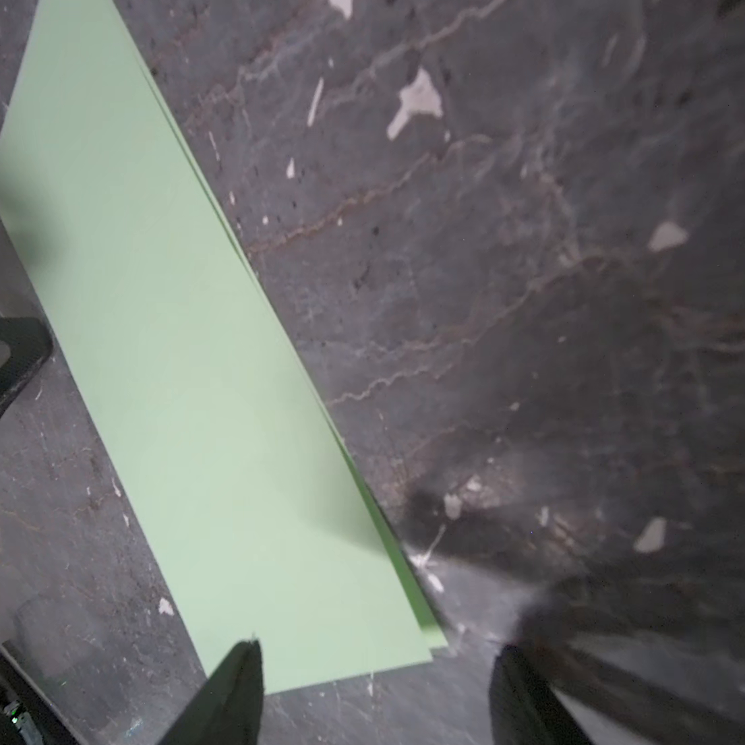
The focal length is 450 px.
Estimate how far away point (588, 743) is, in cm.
6.5
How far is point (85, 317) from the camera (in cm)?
16.3
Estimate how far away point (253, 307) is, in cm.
11.5
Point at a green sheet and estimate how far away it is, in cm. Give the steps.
Pixel: (280, 560)
Edge pixels: (21, 65), (338, 677)
Size in the image = sqrt((338 - 21)^2 + (677 - 65)^2) = 689 px
Physical size: about 20.4 cm
Depth = focal length * physical size / size in the image = 450 * 20.4 / 689 = 13.3 cm
